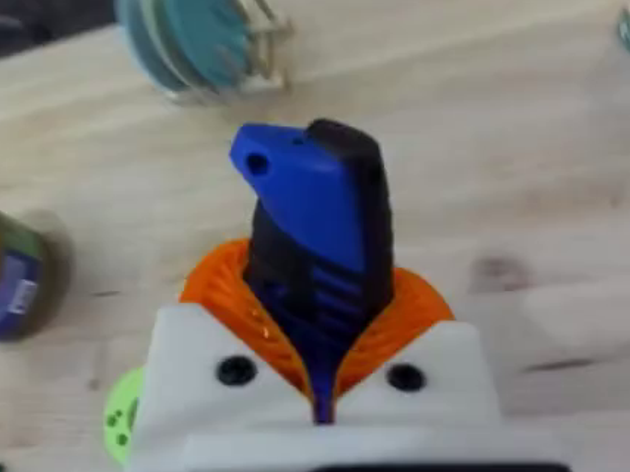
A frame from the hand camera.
Which is the more distant of the point at (571,172) and the point at (87,136)? the point at (87,136)
Which is the more distant of the point at (53,122) and the point at (554,255)? the point at (53,122)
Which is the more distant of the point at (47,128) and the point at (496,208)? the point at (47,128)
How much distance separates the camera from the point at (146,172) (cm)? approx. 55.6cm
